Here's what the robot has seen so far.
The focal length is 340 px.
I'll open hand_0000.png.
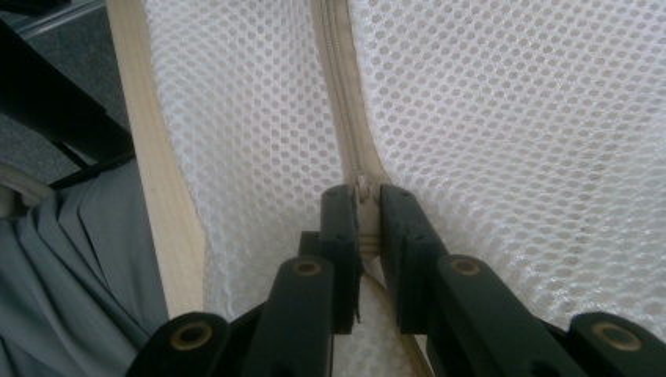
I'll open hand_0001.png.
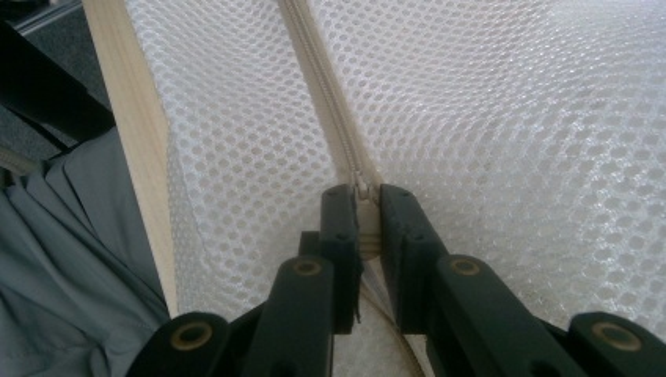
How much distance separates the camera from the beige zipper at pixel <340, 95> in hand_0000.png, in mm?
104 millimetres
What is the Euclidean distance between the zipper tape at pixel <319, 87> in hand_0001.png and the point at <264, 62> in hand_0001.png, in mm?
24 millimetres
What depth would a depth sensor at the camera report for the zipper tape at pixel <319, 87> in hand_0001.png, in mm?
111 millimetres
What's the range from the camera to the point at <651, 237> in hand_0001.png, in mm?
96 millimetres
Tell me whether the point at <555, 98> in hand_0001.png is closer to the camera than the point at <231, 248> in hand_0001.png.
no
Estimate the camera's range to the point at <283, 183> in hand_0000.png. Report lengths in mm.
99 millimetres
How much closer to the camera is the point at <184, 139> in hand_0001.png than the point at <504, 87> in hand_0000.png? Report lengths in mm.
24 millimetres
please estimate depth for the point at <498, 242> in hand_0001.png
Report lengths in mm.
94 millimetres
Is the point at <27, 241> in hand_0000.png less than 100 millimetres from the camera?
no
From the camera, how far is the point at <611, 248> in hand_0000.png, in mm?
108 millimetres
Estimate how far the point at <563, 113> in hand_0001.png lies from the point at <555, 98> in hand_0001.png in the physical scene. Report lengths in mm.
7 millimetres
